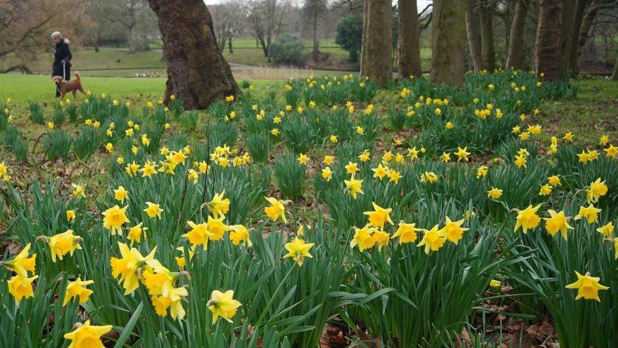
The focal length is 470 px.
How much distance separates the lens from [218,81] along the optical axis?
8.54 m

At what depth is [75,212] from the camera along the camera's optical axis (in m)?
2.32

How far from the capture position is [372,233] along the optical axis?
1.81 meters

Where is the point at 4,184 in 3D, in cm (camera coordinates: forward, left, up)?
(403, 260, -9)

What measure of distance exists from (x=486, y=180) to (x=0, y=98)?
11.9m

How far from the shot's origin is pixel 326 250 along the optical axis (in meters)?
1.83

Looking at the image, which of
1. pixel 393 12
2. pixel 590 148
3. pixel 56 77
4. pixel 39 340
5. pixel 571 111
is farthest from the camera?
pixel 393 12

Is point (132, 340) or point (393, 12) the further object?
point (393, 12)

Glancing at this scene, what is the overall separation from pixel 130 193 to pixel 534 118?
6792 millimetres

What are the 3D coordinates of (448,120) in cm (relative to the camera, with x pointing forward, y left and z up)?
(575, -170, 65)

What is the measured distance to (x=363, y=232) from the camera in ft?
5.47

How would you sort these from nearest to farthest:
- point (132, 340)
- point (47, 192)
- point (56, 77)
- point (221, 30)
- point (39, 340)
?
1. point (39, 340)
2. point (132, 340)
3. point (47, 192)
4. point (56, 77)
5. point (221, 30)

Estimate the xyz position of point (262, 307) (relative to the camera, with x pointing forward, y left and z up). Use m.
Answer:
(1.61, 0.16, -0.45)

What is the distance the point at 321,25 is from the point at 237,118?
42899 millimetres

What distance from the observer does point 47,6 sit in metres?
22.7

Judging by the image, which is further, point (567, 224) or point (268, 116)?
point (268, 116)

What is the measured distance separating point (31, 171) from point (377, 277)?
3424 millimetres

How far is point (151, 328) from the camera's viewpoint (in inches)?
45.3

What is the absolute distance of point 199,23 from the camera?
8227mm

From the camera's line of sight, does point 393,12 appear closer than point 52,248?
No

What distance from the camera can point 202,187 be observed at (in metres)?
2.86

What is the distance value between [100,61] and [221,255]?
4643 centimetres

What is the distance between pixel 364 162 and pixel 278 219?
79cm
